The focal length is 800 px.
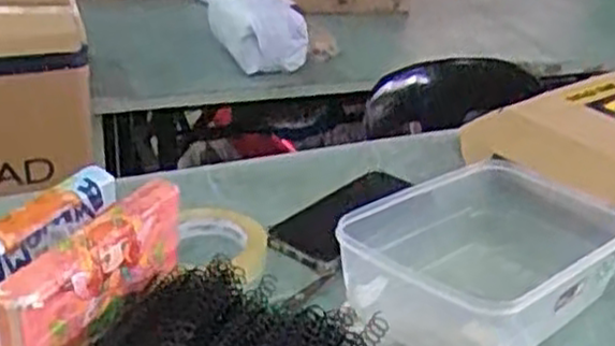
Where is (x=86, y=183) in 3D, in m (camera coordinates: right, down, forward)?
(-0.161, 0.007, 0.593)

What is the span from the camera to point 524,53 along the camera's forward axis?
1.811 meters

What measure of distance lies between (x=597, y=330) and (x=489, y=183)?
0.557 feet

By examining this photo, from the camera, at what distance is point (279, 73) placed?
4.823 feet

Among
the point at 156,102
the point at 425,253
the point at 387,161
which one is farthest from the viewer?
the point at 156,102

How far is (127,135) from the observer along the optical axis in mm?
1620

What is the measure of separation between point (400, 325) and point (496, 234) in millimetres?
177

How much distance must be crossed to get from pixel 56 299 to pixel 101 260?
0.124 feet

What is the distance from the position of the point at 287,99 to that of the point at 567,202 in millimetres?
809

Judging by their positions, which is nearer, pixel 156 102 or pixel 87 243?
pixel 87 243

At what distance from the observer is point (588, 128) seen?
2.794ft

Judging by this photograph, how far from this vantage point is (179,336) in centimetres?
53.5

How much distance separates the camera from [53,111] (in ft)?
4.120

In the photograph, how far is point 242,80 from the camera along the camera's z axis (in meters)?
1.396

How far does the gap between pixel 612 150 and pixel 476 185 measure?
19.1 cm

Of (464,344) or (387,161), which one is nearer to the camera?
(464,344)

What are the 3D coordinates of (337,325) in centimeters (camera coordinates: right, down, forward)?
(1.9, 9.7, 51.2)

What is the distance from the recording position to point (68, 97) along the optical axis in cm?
124.0

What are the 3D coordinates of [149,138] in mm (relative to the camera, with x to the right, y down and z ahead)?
(-317, -71, 1627)

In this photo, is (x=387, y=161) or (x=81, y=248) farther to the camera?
(x=387, y=161)

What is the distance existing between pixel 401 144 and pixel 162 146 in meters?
0.815

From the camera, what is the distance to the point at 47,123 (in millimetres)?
1279

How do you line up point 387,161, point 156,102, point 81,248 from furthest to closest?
point 156,102
point 387,161
point 81,248
